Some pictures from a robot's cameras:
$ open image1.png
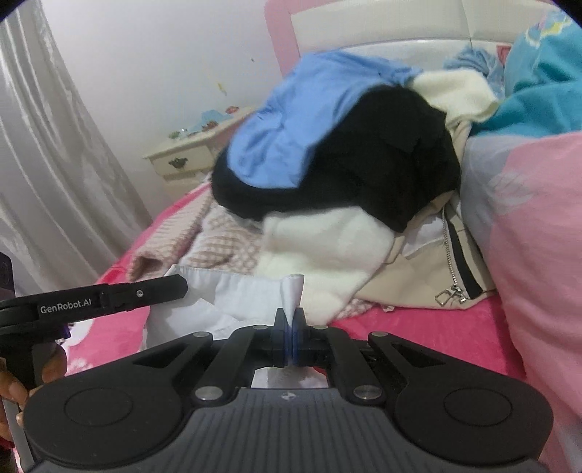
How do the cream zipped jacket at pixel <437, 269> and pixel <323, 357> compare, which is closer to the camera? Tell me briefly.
It looks like pixel <323, 357> is nearer.
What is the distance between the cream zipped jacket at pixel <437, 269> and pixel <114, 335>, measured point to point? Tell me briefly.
I get 45.8 cm.
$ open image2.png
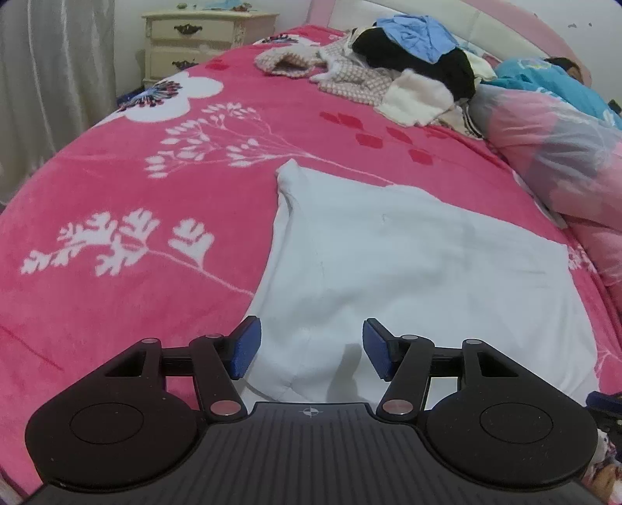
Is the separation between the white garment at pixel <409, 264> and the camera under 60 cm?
Yes.
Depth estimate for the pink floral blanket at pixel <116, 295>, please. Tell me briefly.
The pink floral blanket at pixel <116, 295> sits about 18.3 cm away.
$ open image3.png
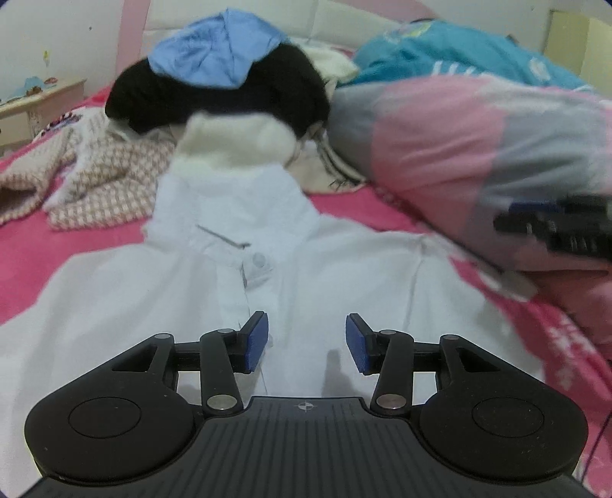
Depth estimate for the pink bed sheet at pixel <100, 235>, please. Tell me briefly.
About 23.3 cm.
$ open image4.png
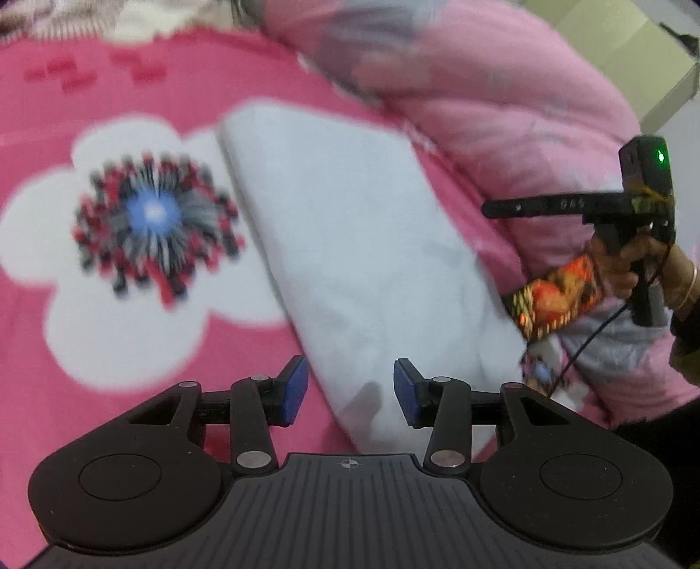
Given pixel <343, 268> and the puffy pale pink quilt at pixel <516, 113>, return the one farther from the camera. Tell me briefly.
The more distant is the puffy pale pink quilt at pixel <516, 113>.
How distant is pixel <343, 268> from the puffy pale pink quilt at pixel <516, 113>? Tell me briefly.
It's about 36.6 cm.
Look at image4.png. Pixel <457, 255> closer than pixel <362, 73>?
Yes.
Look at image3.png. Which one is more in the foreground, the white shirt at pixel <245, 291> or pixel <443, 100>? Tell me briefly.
The nearer one is the white shirt at pixel <245, 291>.
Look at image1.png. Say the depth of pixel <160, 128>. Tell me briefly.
Roughly 124.9 cm.
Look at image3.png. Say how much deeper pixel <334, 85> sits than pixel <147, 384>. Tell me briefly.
Something like 35.2 cm.
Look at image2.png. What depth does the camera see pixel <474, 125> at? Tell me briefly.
Looks like 60.5 cm.
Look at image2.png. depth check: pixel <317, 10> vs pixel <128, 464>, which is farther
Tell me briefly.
That would be pixel <317, 10>.
